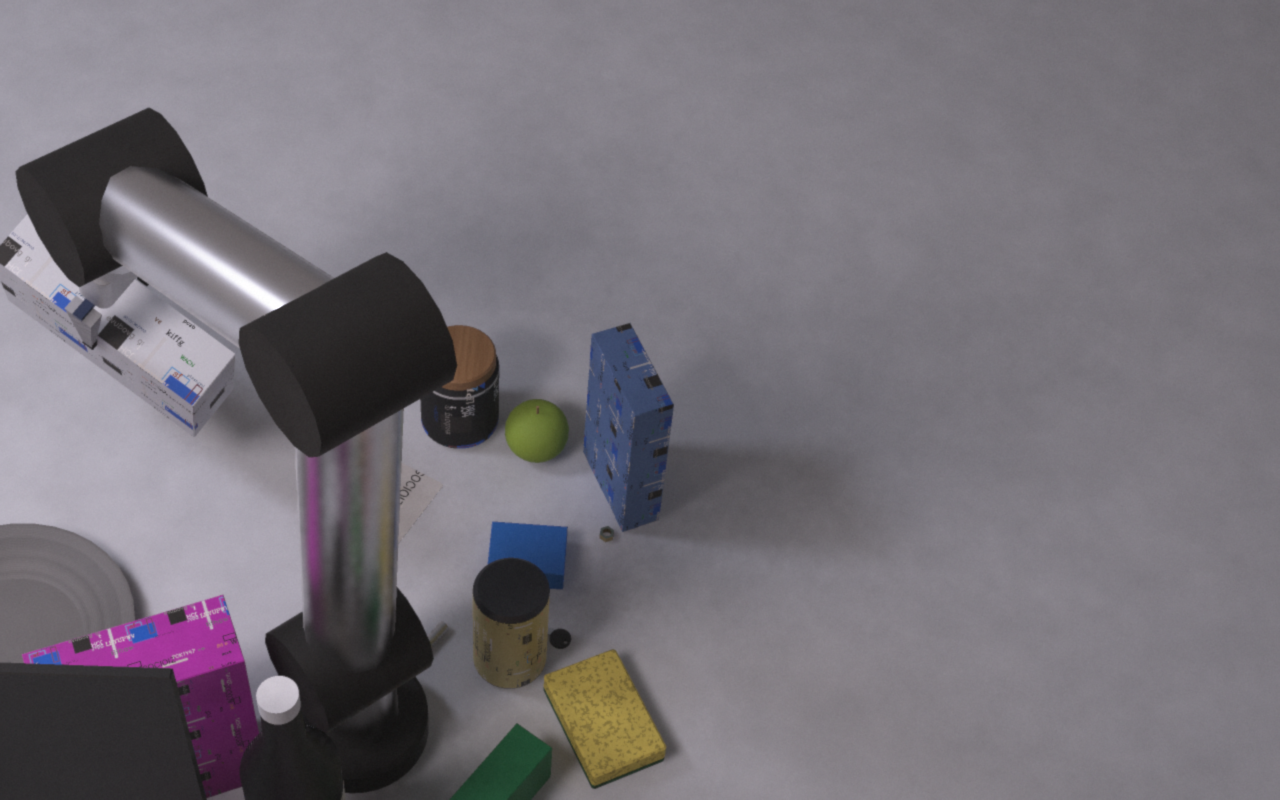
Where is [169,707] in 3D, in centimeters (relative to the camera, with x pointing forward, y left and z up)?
(120.1, 29.2, -19.1)

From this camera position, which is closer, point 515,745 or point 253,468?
point 515,745

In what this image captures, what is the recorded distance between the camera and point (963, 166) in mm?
2168

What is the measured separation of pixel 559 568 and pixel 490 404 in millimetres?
179

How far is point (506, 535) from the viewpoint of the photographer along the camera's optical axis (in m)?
1.802

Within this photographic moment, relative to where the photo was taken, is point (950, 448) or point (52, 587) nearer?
point (52, 587)

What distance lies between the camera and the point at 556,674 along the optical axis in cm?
171.9

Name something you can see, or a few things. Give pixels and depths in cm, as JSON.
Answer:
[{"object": "can", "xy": [510, 622], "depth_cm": 164.0}, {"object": "box", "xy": [125, 335], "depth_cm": 163.4}]

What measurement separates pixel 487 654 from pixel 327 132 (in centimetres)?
71.2

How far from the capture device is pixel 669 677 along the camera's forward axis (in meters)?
1.753

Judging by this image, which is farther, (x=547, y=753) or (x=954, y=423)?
(x=954, y=423)

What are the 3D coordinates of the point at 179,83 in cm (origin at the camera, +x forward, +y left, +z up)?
(216.7, 51.5, 35.4)

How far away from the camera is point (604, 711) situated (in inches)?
66.91

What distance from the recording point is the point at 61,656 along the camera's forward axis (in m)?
1.497

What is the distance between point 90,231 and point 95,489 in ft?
1.811

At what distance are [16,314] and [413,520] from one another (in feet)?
1.560

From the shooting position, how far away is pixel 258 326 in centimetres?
118.4

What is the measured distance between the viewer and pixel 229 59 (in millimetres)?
2195
